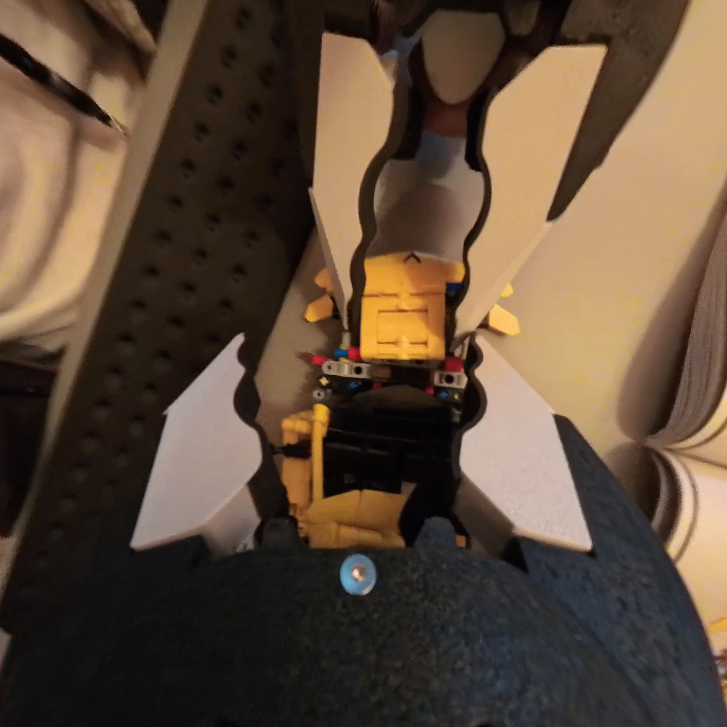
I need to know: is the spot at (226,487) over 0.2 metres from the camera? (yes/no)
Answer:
No
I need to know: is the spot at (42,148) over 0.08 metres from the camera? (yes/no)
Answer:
Yes
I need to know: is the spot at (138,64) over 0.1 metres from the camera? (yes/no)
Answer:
Yes
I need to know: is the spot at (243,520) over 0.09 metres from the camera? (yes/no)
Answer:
No
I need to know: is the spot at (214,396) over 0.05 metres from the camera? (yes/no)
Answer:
Yes
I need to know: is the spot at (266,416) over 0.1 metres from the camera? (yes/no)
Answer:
Yes
